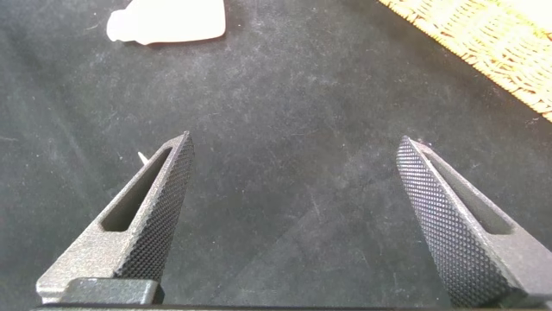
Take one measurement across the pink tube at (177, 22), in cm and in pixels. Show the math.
Actual size ≈ 12.1 cm
Edges: (107, 22), (225, 22)
Apparent size = 225 - 107 = 118 px
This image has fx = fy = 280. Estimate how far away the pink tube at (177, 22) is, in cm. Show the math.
Distance = focal length × actual size / apparent size = 280 × 12.1 / 118 = 28.7 cm
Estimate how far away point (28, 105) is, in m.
0.285
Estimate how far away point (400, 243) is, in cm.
22.1
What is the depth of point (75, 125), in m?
0.275
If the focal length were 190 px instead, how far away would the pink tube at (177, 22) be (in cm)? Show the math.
Distance = focal length × actual size / apparent size = 190 × 12.1 / 118 = 19.5 cm
